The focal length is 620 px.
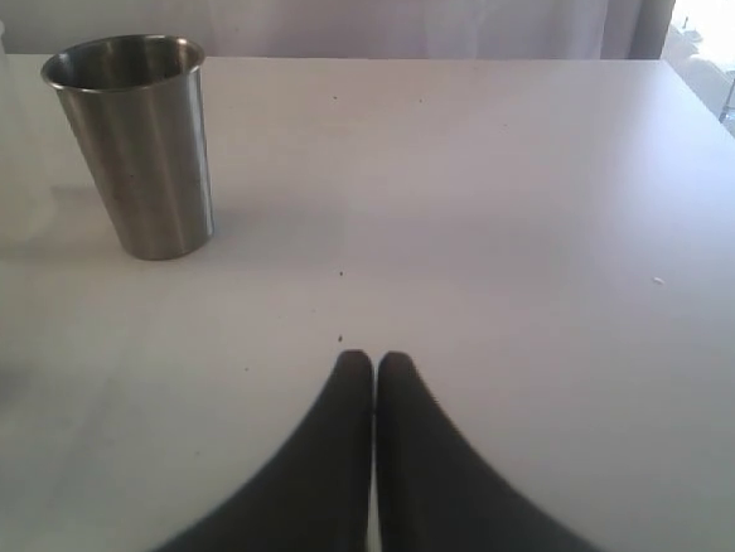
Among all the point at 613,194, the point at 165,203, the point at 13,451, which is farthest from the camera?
the point at 613,194

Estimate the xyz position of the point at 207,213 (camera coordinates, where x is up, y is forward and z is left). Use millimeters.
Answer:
(42, 421, 109)

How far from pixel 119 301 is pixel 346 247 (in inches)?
5.81

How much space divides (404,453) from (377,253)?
0.338m

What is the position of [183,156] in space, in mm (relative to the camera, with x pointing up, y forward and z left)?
(73, 376, 112)

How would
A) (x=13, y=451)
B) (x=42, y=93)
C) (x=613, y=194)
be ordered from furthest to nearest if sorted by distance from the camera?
(x=42, y=93)
(x=613, y=194)
(x=13, y=451)

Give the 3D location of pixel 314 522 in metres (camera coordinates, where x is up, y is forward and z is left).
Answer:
(-0.025, 0.066, 0.005)

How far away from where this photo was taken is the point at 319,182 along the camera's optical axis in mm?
497

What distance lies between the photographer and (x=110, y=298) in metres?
0.386

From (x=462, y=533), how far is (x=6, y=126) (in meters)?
0.443

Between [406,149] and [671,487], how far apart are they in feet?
1.134

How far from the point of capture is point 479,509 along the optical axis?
69 mm

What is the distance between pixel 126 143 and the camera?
0.349 metres

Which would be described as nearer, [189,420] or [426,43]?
[189,420]

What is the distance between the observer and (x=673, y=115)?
0.586 metres

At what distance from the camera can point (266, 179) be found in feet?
1.646

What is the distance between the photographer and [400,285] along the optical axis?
0.392 metres

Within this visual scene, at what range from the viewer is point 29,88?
25.94 inches

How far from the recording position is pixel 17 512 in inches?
10.83

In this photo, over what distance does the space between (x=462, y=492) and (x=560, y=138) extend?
1.733ft

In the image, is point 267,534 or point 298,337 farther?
point 298,337

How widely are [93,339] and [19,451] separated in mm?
75

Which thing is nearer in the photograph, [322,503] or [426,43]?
[322,503]
